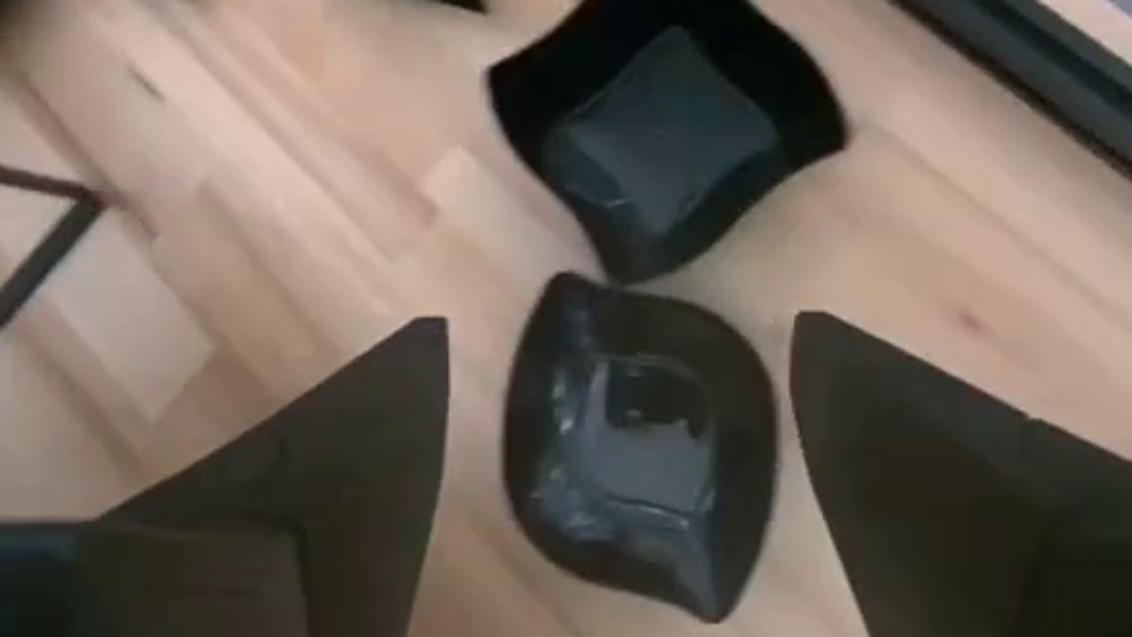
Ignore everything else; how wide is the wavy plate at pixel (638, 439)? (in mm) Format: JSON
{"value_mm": 84}
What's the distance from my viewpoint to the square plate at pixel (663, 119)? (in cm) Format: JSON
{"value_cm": 28.7}
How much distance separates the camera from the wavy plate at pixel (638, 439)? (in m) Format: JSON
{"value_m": 0.262}
